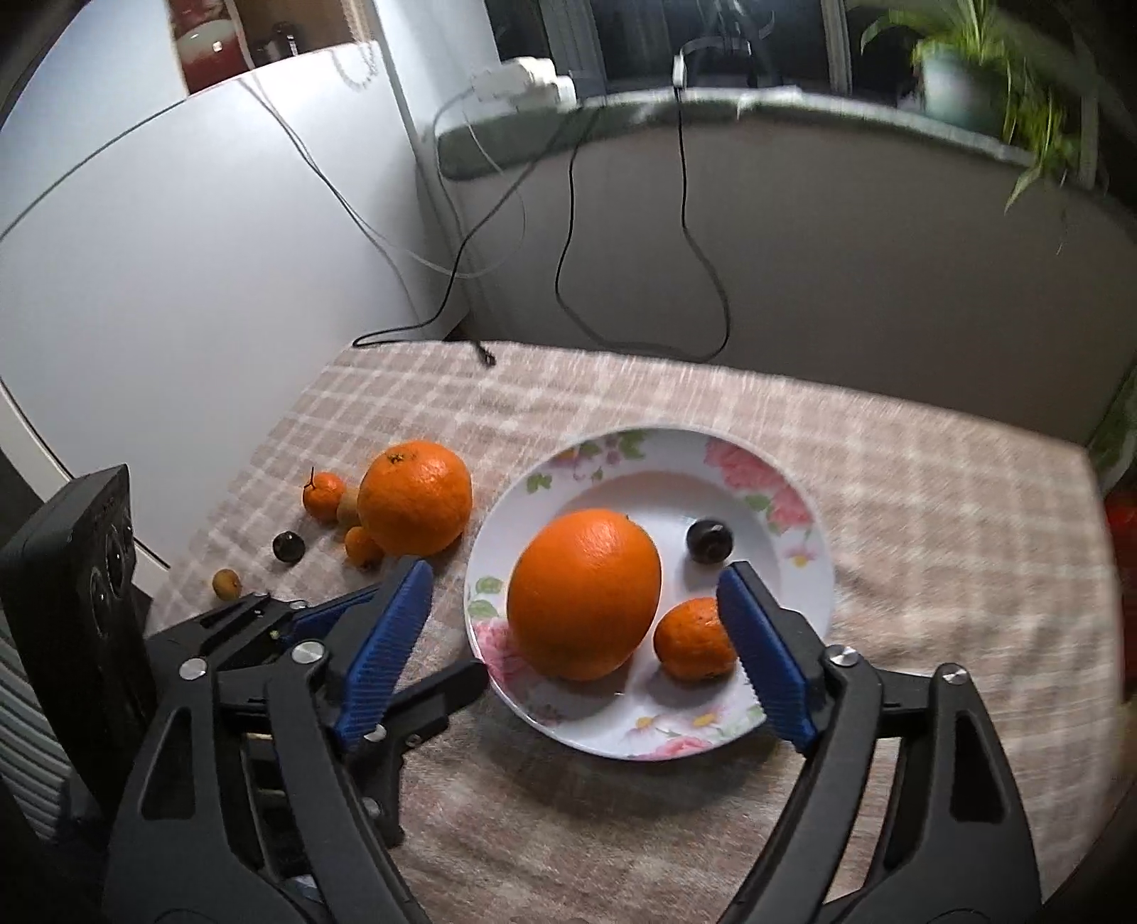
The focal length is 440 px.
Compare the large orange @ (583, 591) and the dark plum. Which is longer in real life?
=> The large orange.
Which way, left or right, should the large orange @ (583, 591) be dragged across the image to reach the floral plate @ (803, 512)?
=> Right.
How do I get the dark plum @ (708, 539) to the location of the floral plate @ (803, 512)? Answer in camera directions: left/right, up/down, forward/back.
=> Right 48mm, up 13mm and back 12mm.
